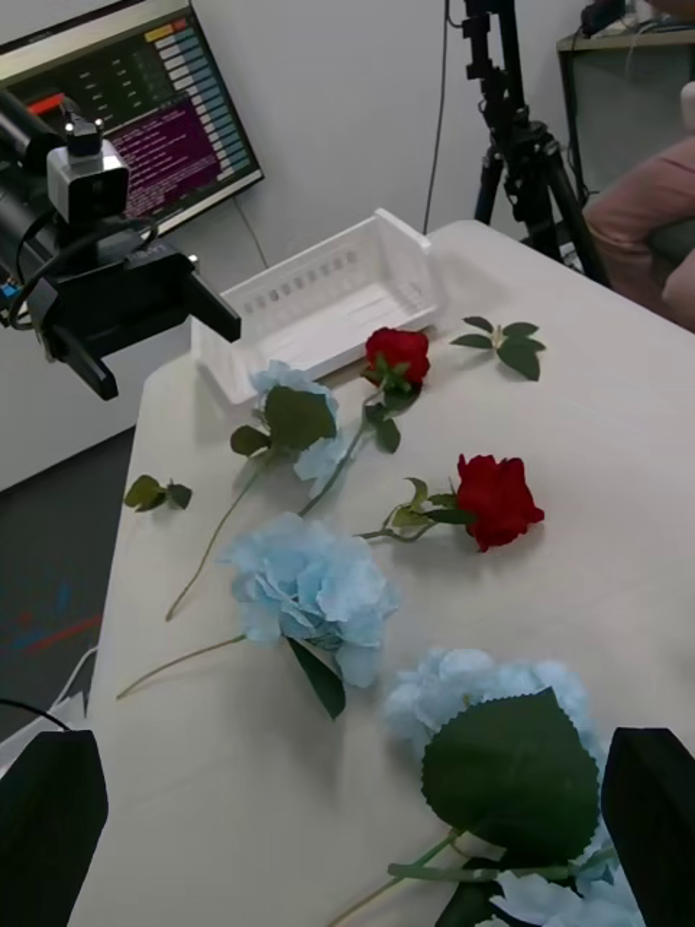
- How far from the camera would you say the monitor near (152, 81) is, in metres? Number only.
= 1.853
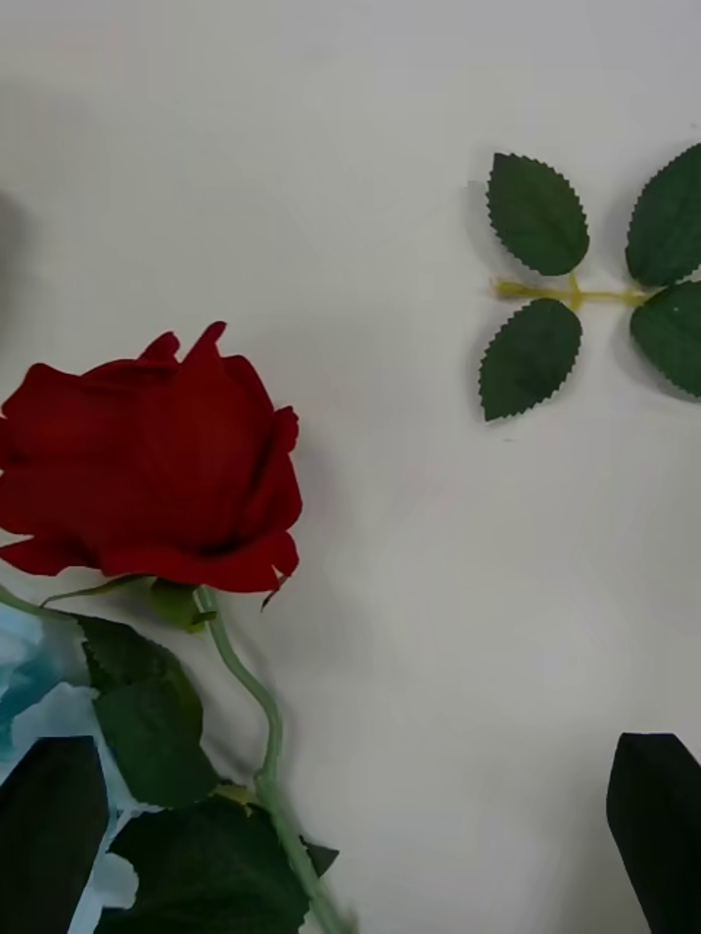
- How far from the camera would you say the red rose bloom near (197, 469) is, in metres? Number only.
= 0.147
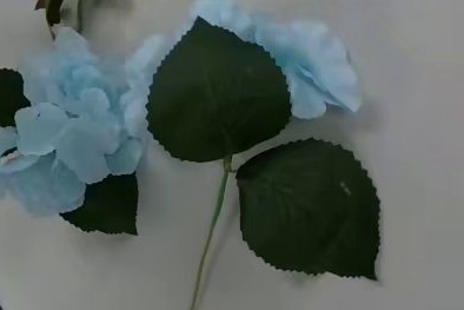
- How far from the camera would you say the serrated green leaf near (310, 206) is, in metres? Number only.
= 0.284
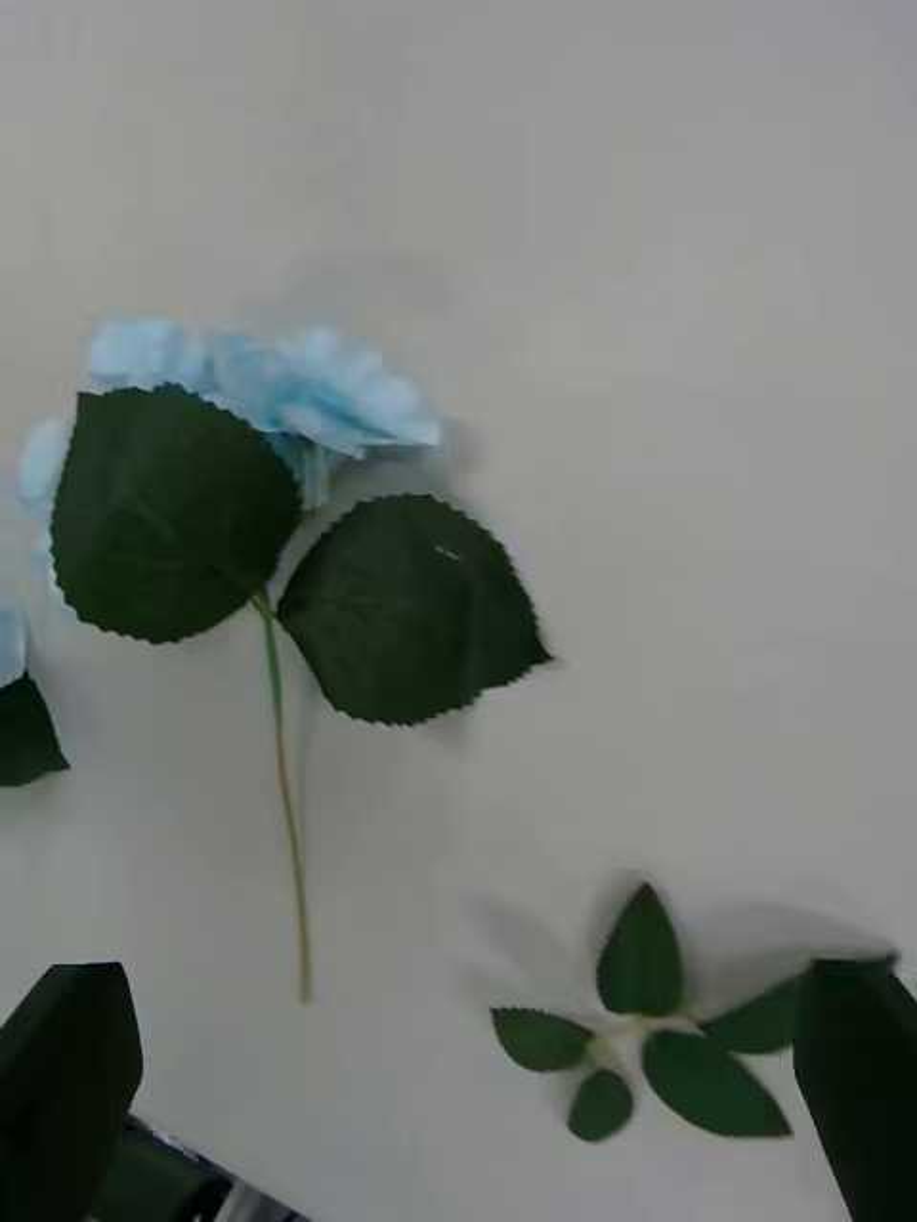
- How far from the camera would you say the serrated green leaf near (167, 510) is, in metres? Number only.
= 0.257
